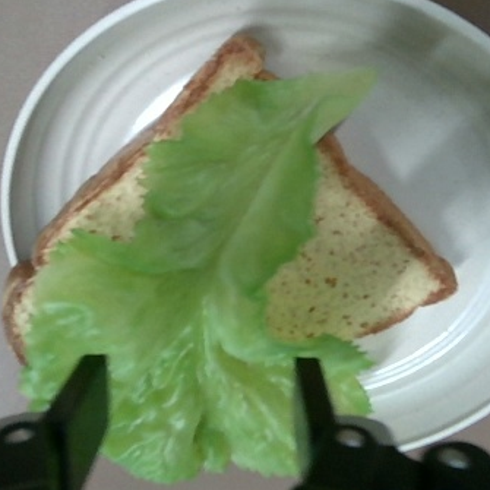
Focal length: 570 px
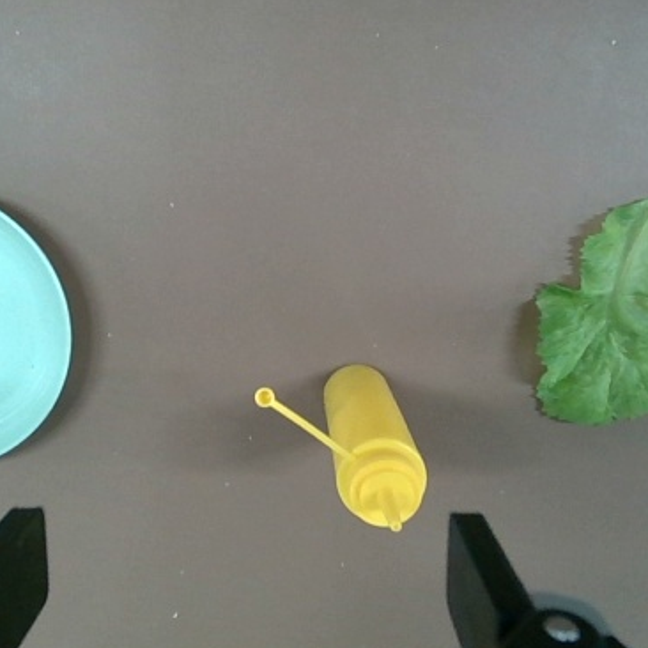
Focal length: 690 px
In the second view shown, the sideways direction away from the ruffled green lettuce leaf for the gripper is left.
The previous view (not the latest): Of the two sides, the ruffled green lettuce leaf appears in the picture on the left.
